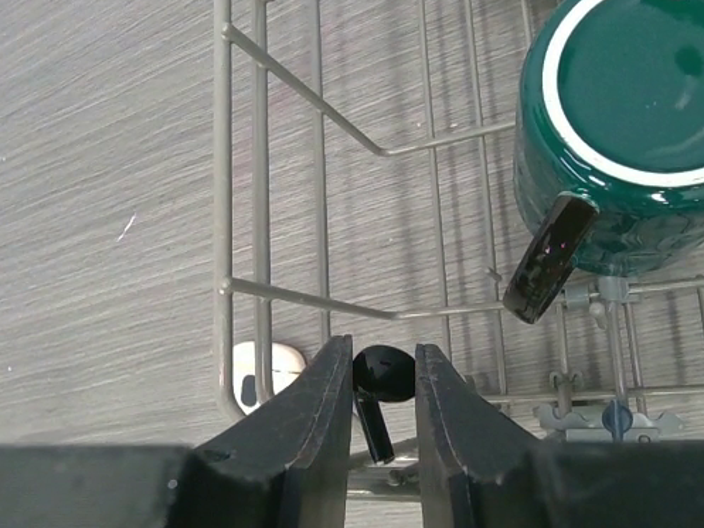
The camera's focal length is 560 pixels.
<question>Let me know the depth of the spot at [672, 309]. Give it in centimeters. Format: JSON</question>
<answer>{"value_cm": 25.0}</answer>
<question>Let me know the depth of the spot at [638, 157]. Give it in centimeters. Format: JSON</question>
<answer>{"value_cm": 15.3}</answer>
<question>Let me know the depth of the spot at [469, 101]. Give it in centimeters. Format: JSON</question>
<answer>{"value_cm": 31.7}</answer>
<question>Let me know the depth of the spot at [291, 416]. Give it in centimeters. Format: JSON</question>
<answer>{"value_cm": 9.2}</answer>
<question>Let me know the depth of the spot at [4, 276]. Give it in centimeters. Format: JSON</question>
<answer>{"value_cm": 48.1}</answer>
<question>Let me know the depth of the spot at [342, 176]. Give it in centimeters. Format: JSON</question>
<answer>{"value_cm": 34.8}</answer>
